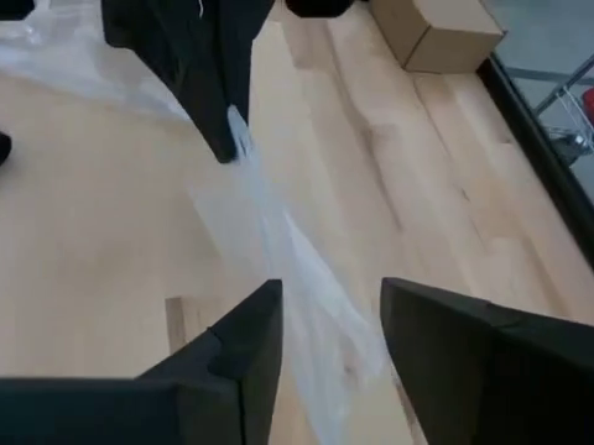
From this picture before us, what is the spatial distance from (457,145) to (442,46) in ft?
0.35

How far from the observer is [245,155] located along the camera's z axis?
157mm

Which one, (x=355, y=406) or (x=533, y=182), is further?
(x=533, y=182)

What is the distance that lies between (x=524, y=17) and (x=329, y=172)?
8.698 ft

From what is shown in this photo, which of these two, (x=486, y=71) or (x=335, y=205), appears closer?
(x=335, y=205)

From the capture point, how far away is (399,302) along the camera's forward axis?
94 mm

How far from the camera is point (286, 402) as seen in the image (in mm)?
226

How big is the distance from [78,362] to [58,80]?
0.662 ft

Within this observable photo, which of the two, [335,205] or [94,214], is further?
[335,205]

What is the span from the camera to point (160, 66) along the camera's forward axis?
17.1cm

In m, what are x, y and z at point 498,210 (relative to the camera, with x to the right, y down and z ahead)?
(0.179, -0.010, 0.357)

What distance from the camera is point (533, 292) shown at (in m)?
0.32

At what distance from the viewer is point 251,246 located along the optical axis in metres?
0.27

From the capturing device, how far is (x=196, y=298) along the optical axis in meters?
0.24

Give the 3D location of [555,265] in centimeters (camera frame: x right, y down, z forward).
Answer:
(22.3, 3.7, 34.6)

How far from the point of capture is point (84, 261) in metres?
0.23

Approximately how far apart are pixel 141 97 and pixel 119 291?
152mm
